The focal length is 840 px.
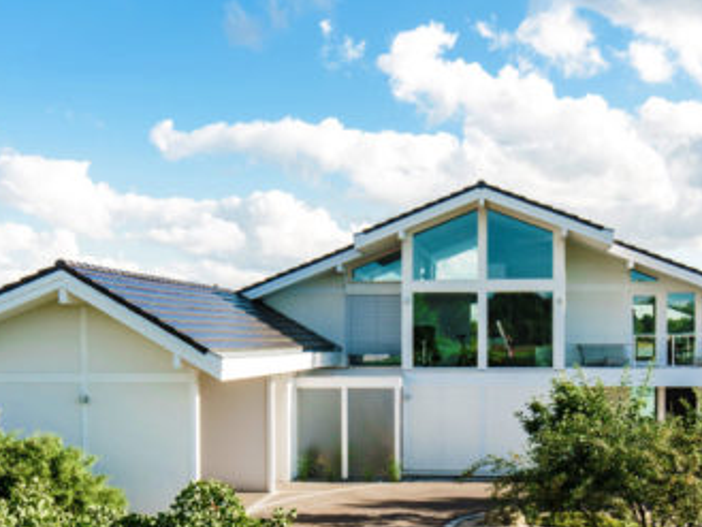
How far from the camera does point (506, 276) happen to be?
24229mm

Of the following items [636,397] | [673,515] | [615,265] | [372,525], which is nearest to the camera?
[673,515]

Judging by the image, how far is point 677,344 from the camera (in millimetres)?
24897

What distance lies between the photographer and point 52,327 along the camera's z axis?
19.0 m

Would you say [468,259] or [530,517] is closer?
[530,517]

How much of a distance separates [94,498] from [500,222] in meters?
14.3

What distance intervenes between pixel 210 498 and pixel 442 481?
17.2m

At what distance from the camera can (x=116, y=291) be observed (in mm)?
18393

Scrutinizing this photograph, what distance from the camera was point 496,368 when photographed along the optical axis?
24.1 m

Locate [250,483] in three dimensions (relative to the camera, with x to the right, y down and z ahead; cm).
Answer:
(-250, 568, 2164)

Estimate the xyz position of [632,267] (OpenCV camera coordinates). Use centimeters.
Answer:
(868, 16, 2521)

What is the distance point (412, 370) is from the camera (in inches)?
954

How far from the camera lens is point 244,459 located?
71.2ft

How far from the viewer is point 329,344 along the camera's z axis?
25.6m

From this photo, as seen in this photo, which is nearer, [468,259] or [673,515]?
[673,515]

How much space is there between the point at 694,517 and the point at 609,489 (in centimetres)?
106

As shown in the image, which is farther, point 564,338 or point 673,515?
point 564,338

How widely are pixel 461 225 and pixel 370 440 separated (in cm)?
671

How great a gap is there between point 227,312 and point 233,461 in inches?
155

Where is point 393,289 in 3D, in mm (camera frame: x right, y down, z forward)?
(1379, 838, 25764)

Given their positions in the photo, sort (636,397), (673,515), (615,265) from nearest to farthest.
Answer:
(673,515), (636,397), (615,265)

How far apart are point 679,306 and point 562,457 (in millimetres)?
16728

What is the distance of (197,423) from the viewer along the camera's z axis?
1803cm
